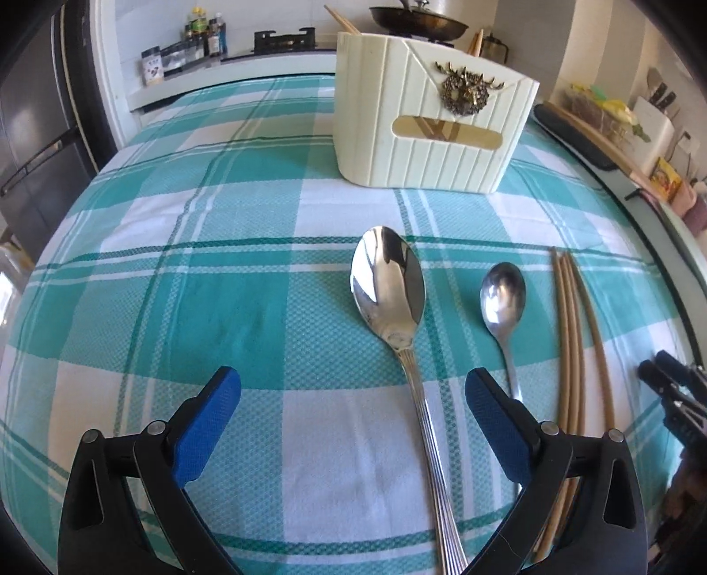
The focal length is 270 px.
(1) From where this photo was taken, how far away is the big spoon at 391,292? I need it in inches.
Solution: That's 5.5 inches.
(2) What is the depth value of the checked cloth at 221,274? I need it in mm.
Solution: It's roughly 156 millimetres from the lens.
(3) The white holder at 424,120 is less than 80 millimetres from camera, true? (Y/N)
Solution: N.
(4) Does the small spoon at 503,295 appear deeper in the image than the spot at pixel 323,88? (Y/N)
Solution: N.
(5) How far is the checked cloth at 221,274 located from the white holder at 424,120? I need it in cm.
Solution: Best guess: 17.6 centimetres.
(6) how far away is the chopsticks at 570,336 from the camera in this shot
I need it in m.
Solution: It's 0.143 metres away.
